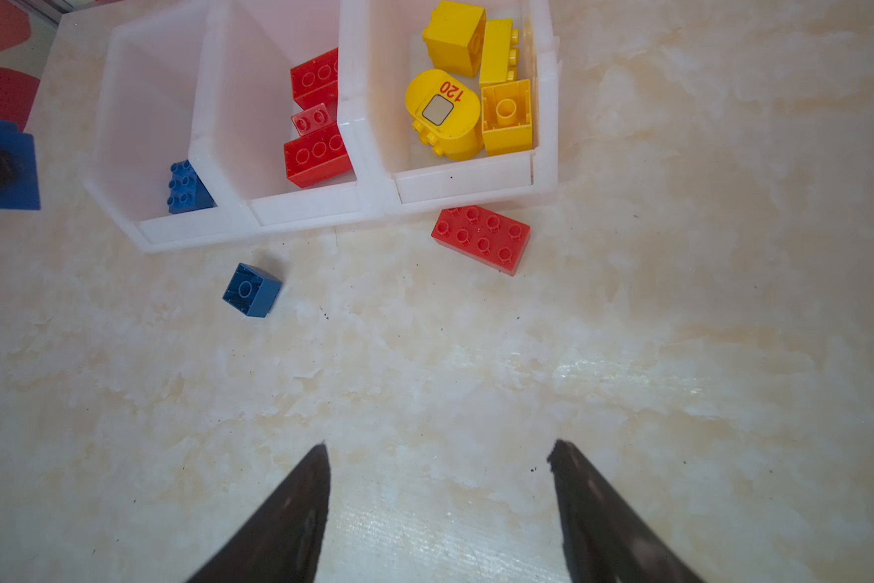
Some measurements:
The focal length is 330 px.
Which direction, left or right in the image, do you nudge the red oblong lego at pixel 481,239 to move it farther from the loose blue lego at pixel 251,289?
right
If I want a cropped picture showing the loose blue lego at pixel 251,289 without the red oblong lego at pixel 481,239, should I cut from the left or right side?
right
